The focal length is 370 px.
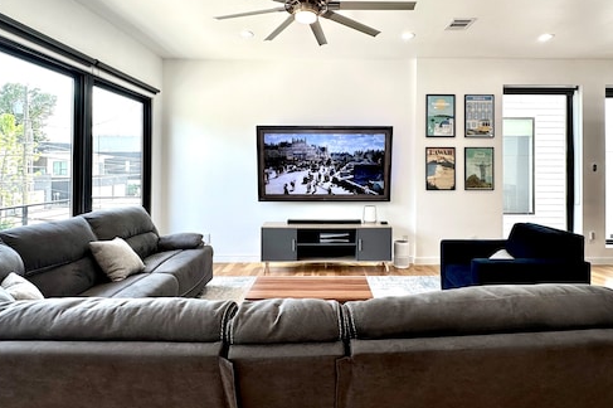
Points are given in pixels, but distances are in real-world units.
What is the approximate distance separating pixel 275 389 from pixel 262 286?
1985mm

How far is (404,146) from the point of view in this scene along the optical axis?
17.1 ft

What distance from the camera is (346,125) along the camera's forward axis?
5.19 m

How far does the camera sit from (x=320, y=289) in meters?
3.02

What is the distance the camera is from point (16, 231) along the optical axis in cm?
258

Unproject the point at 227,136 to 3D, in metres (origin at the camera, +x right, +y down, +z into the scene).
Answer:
(-1.13, -0.98, 5.33)

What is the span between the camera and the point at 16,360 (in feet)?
3.55

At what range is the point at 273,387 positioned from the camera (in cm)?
111

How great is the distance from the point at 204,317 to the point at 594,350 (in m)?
1.18

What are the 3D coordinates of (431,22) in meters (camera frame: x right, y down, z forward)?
(1.31, -1.91, 3.72)

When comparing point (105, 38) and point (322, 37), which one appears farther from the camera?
point (105, 38)

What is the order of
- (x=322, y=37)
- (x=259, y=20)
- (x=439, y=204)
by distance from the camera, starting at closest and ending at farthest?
(x=322, y=37) < (x=259, y=20) < (x=439, y=204)

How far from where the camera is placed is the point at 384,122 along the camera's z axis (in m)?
5.18

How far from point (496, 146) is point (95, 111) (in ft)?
16.5

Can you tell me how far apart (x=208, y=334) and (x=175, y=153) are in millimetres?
4707

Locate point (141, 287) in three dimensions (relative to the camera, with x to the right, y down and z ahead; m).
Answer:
(-1.16, 0.58, 2.73)

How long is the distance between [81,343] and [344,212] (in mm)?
4394

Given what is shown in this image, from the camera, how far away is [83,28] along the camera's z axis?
3602 mm

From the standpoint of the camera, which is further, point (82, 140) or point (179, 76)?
point (179, 76)

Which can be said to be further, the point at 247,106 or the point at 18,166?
the point at 247,106

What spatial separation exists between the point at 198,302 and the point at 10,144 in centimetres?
282

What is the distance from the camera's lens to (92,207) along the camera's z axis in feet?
13.3

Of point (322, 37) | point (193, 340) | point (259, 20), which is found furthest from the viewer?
point (259, 20)
